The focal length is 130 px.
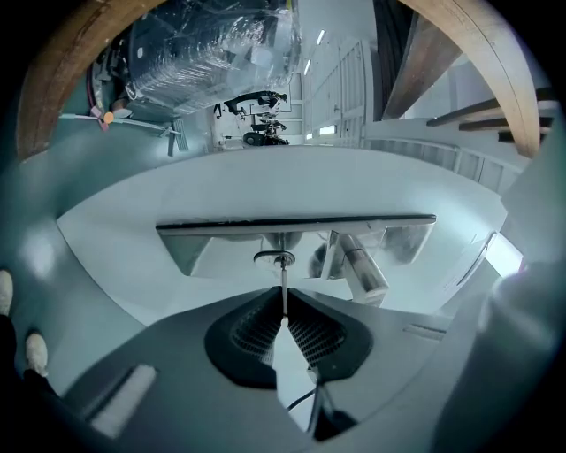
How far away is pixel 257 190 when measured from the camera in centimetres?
10.2

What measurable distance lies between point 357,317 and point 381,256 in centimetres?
11.2

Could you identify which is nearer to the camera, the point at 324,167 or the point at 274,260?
the point at 324,167

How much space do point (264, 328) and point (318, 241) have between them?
0.265 feet

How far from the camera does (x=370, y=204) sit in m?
0.11

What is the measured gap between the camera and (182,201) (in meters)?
0.10

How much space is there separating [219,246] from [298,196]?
84 millimetres

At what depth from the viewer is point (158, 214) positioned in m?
0.11

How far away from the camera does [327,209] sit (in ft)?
0.36

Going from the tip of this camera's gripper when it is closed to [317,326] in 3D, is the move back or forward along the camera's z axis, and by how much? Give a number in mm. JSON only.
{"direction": "back", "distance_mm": 41}

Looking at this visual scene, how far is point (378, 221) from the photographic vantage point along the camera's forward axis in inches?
4.36

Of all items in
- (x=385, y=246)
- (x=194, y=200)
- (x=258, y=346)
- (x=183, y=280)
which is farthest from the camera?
(x=183, y=280)

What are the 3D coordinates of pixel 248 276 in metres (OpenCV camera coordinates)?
(-0.038, 0.057, 0.140)

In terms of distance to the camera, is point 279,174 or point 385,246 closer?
point 279,174

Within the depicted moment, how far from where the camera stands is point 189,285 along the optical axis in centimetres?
16.9

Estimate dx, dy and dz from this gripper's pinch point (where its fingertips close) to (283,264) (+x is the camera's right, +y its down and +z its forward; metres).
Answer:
(-0.007, -0.014, 0.018)

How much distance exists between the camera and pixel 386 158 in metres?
0.09

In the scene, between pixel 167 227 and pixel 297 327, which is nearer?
pixel 297 327

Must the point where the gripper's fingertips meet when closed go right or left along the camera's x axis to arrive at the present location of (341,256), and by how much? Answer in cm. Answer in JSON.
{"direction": "right", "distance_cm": 5.0}

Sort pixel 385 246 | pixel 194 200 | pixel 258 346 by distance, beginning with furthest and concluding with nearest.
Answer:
1. pixel 385 246
2. pixel 194 200
3. pixel 258 346

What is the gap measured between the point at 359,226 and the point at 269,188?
0.09 meters

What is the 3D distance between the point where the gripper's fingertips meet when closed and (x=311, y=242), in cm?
4.2

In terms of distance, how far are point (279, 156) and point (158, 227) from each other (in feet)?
0.48

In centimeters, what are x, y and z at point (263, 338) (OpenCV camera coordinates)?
(-1.3, 8.1, 7.8)

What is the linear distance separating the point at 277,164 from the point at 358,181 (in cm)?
6.8

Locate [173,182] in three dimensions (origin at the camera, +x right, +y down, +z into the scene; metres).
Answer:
(-0.096, -0.038, 0.096)

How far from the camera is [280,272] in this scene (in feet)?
0.43
